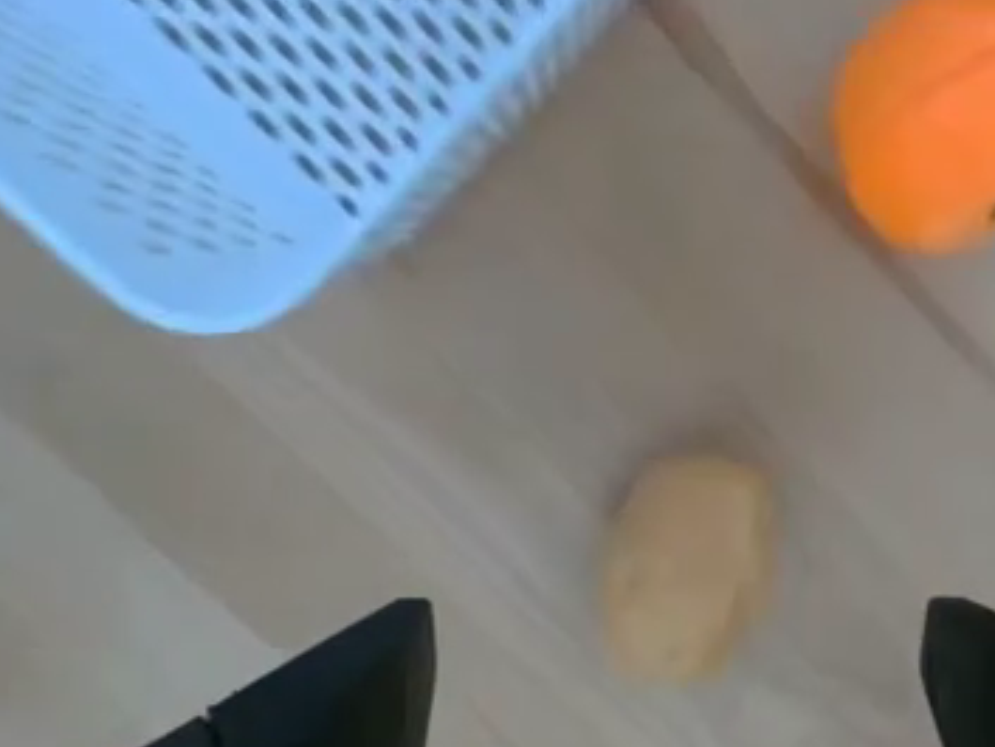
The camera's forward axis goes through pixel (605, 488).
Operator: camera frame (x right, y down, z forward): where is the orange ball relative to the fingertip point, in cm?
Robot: 6.0, -9.6, 6.5
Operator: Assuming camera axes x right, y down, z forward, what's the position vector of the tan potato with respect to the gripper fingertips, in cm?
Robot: 1.0, 0.0, 11.0
